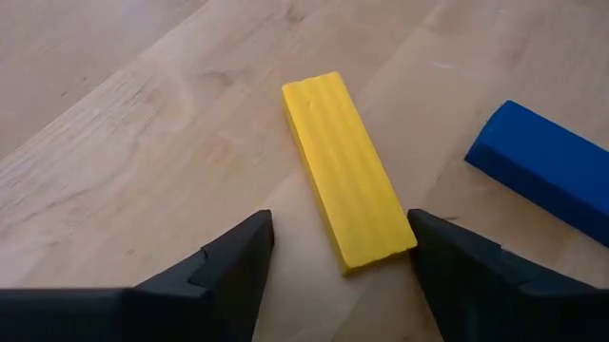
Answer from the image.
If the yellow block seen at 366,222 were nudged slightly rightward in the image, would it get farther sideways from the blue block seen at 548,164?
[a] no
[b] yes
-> a
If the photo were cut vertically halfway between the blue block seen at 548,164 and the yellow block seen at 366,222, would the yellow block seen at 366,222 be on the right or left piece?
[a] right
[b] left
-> b
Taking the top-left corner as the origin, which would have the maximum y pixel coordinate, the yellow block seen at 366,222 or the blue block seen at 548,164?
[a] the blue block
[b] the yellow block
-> b
